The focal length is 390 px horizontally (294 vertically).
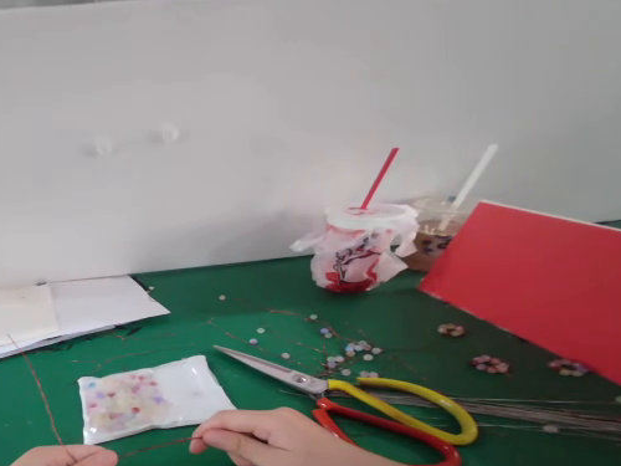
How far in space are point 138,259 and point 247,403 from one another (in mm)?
348

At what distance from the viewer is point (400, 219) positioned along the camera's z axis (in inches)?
21.84

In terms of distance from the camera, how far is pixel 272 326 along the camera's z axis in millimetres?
475

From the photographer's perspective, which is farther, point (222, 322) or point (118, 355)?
point (222, 322)

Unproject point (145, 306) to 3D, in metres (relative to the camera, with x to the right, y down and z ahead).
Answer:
(-0.202, 0.115, 0.474)

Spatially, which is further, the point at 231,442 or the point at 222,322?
the point at 222,322

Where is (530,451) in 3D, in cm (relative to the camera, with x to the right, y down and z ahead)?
(16.3, 21.6, 33.2)

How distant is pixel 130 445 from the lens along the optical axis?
252mm

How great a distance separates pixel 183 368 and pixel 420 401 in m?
0.215

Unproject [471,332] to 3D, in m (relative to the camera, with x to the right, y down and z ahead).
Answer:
(0.174, 0.150, 0.520)

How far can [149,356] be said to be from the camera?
0.377 meters

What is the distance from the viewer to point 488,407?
379 millimetres

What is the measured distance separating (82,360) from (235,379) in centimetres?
17.2

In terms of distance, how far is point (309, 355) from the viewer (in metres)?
0.425

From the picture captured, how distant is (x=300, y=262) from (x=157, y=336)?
1.045 feet

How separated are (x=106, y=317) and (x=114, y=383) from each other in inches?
5.67

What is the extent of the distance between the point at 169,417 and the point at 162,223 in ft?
1.278

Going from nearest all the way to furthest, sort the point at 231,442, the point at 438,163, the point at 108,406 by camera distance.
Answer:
1. the point at 231,442
2. the point at 108,406
3. the point at 438,163

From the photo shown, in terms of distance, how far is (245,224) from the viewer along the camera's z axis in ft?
2.021

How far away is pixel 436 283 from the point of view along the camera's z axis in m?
0.607

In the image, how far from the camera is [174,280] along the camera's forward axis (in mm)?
573

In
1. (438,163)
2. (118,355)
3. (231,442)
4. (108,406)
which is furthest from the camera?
(438,163)

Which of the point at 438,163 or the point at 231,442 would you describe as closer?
the point at 231,442
